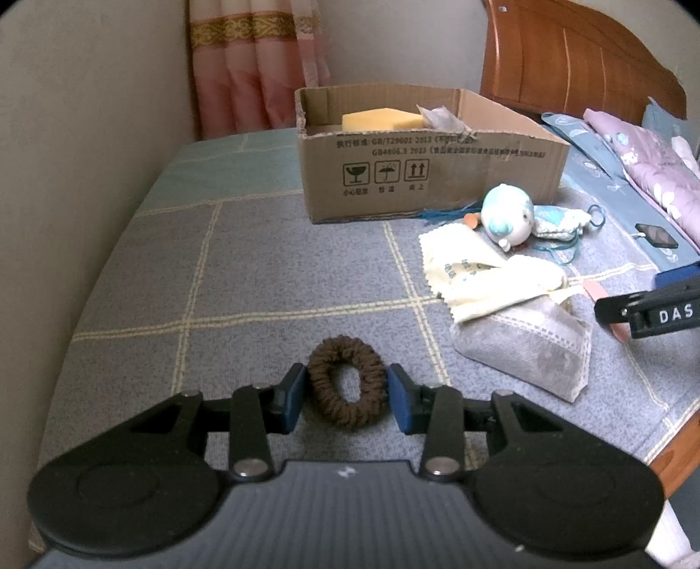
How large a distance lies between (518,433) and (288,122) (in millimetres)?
756

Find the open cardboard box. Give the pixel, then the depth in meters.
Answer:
(428, 175), 0.242 meters

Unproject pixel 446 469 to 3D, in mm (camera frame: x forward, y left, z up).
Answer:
(59, -21, -37)

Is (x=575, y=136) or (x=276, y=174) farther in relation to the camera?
(x=575, y=136)

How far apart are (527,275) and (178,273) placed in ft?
0.80

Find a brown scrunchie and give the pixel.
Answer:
(345,350)

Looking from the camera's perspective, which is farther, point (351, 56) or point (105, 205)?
point (351, 56)

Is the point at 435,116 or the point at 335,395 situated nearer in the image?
the point at 335,395

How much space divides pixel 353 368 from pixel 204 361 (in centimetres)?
8.5

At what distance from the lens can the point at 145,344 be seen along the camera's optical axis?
0.583 ft

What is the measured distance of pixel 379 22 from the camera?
2.662ft

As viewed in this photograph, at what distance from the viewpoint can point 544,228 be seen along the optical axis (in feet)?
0.80

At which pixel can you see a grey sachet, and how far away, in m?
[529, 350], 0.152 m

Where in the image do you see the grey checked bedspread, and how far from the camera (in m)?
(262, 272), 0.222 m

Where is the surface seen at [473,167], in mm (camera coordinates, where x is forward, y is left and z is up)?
(240, -105, 104)

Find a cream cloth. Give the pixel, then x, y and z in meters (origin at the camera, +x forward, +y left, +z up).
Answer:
(472, 272), at (0.197, -0.081, 0.014)

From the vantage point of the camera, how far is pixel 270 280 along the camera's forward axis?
216 millimetres

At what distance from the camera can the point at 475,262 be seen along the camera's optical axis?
0.637 ft

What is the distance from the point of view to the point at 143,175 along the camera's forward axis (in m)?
0.35

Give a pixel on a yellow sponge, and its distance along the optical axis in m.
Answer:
[380,121], 0.308 m

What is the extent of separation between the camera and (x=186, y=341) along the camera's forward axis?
180mm

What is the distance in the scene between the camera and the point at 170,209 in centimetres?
28.9

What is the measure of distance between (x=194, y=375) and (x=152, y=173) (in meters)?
0.36
